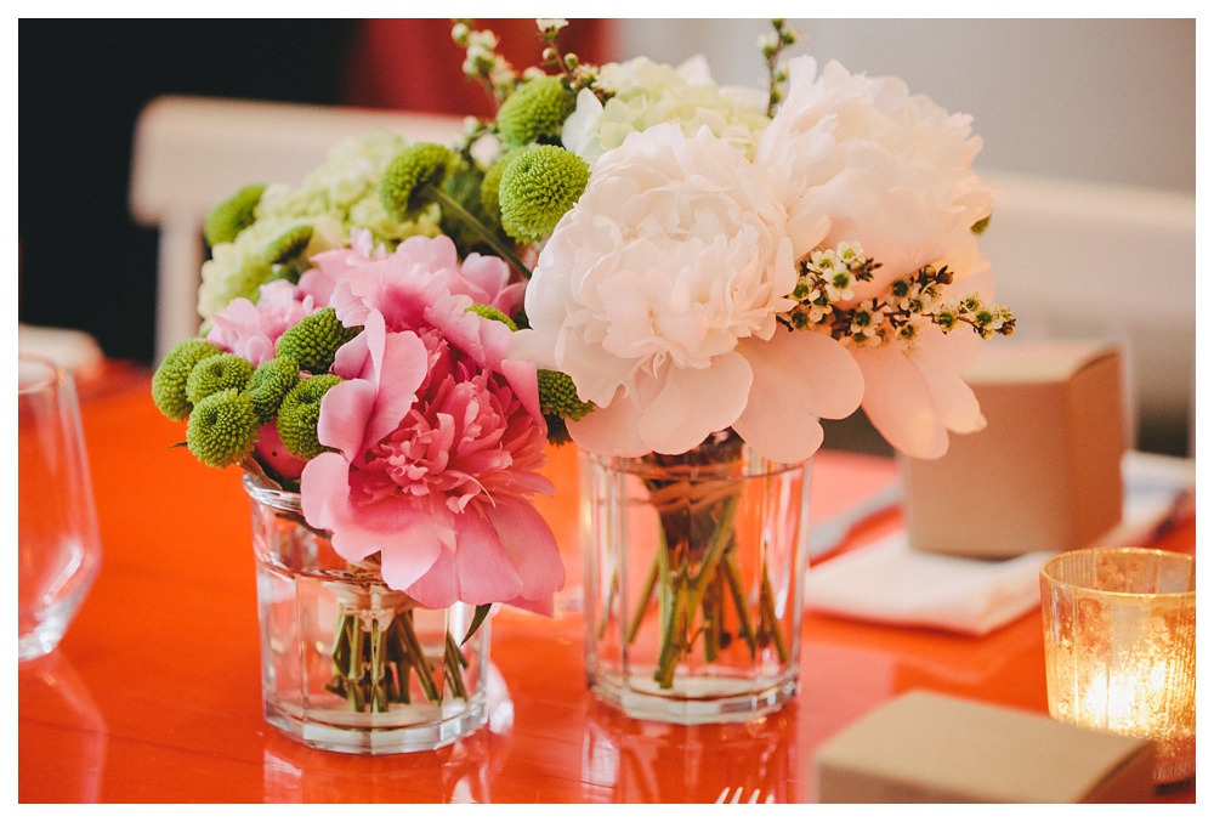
The brown gift box seen at 979,757 is how far from the camera in cm? Digits only.
62.4
When you look at this picture and think about how far things are from the camera, which would you say is nearer, the flower arrangement seen at 590,311 or the drinking glass seen at 51,506?
flower arrangement
For the glass vase seen at 695,580 and the white napkin seen at 976,579, whose distance to the camera is larger?
white napkin
Please estimate how far the brown gift box seen at 979,757 lies from the white napkin seen at 976,579. [cm] Digits only.
28.0
